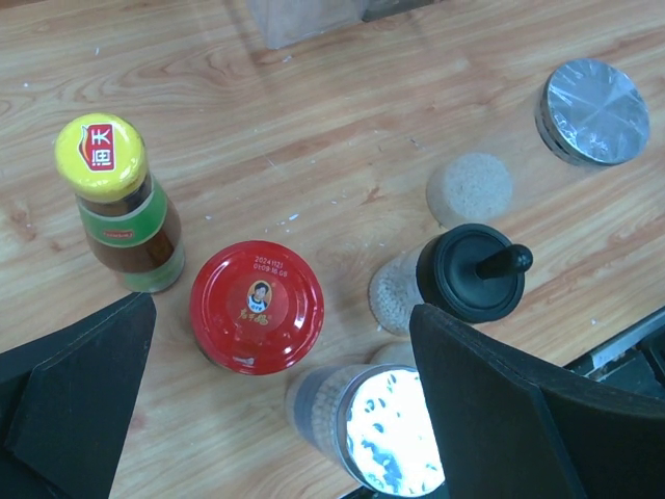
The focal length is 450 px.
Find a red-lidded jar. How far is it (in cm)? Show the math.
Pixel: (257, 293)
Edges: (256, 241), (256, 374)
Size in pixels = 374 − 241 = 133 px
Real size ≈ 6.4 cm
Distance = focal length × real size ÷ size in pixels = 450 × 6.4 ÷ 133 = 21.7 cm
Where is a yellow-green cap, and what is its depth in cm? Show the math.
Pixel: (98, 150)
Edges: (72, 121), (131, 191)
Size in pixels = √((131 − 72)² + (191 − 121)²) = 92 px
Real size ≈ 3.3 cm
Distance = focal length × real size ÷ size in pixels = 450 × 3.3 ÷ 92 = 16.1 cm
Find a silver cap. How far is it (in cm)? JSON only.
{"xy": [593, 124], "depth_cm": 25.6}
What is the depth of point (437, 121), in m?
0.424
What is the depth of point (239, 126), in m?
0.386
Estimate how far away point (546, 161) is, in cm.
27.9
